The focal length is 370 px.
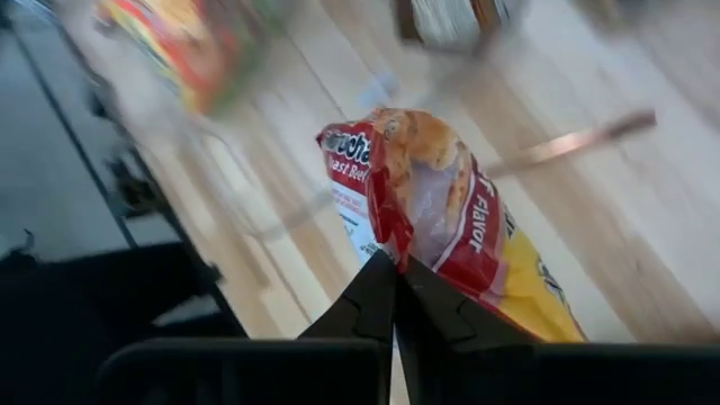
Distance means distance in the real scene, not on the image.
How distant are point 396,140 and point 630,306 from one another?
257 mm

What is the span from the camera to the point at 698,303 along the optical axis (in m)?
0.245

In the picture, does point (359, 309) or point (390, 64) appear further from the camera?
point (390, 64)

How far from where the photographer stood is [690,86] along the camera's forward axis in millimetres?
229

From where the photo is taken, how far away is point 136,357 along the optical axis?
0.034m

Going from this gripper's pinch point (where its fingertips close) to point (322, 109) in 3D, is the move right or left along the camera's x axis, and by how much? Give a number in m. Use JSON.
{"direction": "left", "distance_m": 0.047}

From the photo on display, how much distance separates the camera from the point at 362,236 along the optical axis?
0.352 feet

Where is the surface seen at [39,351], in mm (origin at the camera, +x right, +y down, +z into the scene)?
(-458, 210, 519)

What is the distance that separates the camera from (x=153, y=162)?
0.484 metres

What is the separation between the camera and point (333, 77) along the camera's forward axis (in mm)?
341

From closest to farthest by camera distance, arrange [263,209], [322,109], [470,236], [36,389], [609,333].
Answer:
[470,236], [609,333], [322,109], [263,209], [36,389]

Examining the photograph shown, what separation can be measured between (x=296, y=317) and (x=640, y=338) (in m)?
0.315

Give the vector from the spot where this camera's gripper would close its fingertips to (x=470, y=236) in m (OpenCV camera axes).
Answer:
(0.025, -0.008, 0.010)

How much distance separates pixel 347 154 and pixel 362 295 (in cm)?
4.8

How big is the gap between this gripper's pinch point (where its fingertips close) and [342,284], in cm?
27.5

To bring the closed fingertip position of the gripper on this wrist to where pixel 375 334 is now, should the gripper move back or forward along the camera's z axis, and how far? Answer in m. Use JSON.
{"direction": "back", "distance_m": 0.049}

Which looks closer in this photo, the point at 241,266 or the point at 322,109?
the point at 322,109

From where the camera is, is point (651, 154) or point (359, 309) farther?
point (651, 154)

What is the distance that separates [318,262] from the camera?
38.5 cm

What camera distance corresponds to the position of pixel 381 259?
0.315 feet

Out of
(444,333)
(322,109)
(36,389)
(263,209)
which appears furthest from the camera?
(36,389)

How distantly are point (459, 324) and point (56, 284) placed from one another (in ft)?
2.465

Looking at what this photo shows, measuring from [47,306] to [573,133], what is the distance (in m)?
0.740

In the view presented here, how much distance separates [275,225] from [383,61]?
0.206m

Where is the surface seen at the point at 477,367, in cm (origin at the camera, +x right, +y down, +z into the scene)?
(1.6, 2.2, 4.9)

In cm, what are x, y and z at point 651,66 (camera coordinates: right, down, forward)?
(19.0, -9.0, 23.6)

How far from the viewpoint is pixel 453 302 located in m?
0.072
